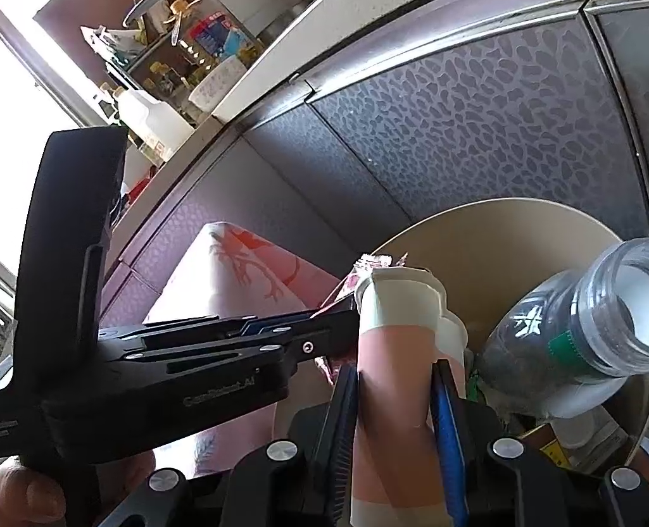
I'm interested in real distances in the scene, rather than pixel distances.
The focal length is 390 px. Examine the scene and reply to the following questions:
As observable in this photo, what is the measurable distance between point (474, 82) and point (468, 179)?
0.440 ft

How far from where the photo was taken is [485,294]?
0.257m

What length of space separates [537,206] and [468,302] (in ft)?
0.327

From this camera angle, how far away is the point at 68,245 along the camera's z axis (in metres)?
0.099

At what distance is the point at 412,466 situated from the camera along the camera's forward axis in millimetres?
100

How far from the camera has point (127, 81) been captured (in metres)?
1.016

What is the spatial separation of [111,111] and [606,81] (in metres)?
1.440

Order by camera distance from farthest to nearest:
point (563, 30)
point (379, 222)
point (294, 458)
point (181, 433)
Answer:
point (379, 222), point (563, 30), point (181, 433), point (294, 458)

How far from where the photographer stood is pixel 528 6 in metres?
0.166

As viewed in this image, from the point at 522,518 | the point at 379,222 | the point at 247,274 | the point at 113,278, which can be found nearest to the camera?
the point at 522,518

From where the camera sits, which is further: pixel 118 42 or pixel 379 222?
pixel 118 42

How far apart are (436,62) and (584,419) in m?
0.267

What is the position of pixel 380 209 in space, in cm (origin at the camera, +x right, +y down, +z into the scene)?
(8.8, -8.7, 61.6)

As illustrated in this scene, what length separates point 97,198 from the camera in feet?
0.339

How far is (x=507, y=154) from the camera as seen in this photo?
289 mm

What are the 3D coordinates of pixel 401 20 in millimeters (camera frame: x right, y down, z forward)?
(48, -178, 240)

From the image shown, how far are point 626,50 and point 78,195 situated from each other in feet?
0.809

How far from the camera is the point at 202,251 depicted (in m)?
0.438

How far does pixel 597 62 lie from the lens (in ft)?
0.514

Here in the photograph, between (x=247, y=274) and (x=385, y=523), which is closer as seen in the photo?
(x=385, y=523)

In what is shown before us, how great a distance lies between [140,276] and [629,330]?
85.8 cm

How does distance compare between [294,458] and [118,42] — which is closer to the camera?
[294,458]

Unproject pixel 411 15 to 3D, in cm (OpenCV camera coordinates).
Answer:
(5.3, -17.5, 22.9)
